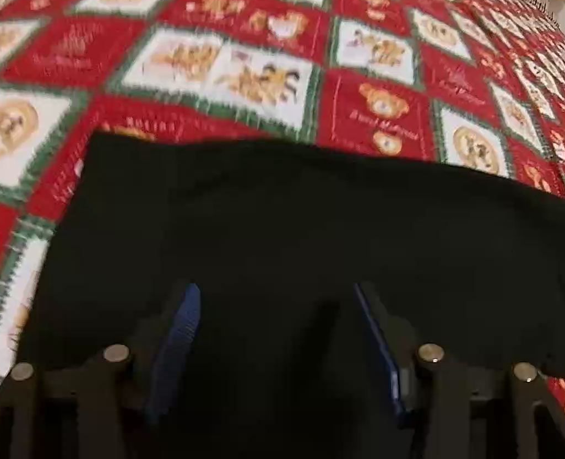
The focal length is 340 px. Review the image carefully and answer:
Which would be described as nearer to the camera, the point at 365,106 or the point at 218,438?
the point at 218,438

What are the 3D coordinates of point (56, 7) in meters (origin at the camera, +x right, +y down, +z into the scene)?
(-0.215, -0.206, 0.215)

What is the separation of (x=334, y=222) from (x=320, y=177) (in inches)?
1.07

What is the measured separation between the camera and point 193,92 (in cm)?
20.3

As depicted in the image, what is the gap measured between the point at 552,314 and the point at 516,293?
4.4 cm

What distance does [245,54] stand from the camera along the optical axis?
231 millimetres

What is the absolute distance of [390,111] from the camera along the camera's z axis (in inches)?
9.26

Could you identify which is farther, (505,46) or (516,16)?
(516,16)

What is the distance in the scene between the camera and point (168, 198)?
160 millimetres

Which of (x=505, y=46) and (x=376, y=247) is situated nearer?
(x=376, y=247)

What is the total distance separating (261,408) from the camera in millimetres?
129

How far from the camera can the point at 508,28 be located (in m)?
0.483

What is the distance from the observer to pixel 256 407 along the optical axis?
12.8 centimetres

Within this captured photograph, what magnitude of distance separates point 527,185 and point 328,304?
20.4cm

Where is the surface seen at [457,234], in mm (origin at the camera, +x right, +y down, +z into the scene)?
(105, 5, 184)

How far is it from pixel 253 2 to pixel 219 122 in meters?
0.169

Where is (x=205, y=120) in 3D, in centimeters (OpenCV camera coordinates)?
(-4.7, -6.6, 19.4)

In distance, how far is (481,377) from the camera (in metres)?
0.069

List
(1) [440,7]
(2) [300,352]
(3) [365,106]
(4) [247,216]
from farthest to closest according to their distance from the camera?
(1) [440,7]
(3) [365,106]
(4) [247,216]
(2) [300,352]

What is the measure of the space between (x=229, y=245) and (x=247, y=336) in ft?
0.140

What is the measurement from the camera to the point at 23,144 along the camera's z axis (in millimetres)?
155

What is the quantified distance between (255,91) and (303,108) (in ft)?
0.113

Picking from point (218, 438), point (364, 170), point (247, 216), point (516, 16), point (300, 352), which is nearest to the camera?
point (218, 438)
